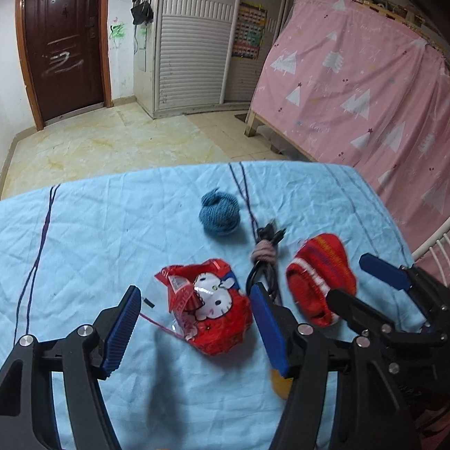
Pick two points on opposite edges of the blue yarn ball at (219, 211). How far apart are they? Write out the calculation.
Actual size: about 3.3 cm
Edges: (199, 213), (239, 211)
Size in the image = sqrt((239 - 199)^2 + (213 - 211)^2) = 40 px
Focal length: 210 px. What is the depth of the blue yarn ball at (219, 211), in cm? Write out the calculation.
Depth = focal length * actual size / size in the image = 210 * 3.3 / 40 = 17.3 cm
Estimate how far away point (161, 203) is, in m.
0.20
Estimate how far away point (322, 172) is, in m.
0.26
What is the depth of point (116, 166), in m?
1.34
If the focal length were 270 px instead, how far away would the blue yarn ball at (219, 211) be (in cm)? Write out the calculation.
Depth = focal length * actual size / size in the image = 270 * 3.3 / 40 = 22.3 cm
